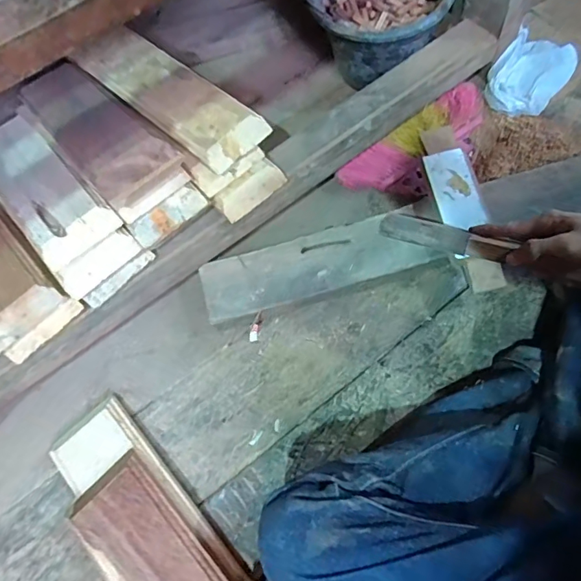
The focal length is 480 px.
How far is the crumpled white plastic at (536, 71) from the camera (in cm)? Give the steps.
Opposite edges: (554, 42), (500, 112)
Physical size ≈ 16.1 cm
Apparent size = √((554 − 500)² + (112 − 42)²) = 88 px
Distance = focal length × physical size ÷ apparent size = 480 × 16.1 ÷ 88 = 87.8 cm
